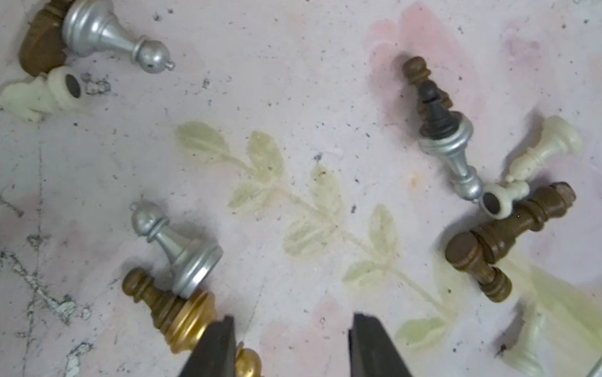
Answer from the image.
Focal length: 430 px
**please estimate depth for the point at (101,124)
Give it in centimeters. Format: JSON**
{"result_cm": 19}

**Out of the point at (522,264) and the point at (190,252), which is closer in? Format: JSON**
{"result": "point at (190,252)"}

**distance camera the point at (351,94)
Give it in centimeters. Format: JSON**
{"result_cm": 20}

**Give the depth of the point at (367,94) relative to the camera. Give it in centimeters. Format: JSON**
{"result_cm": 21}

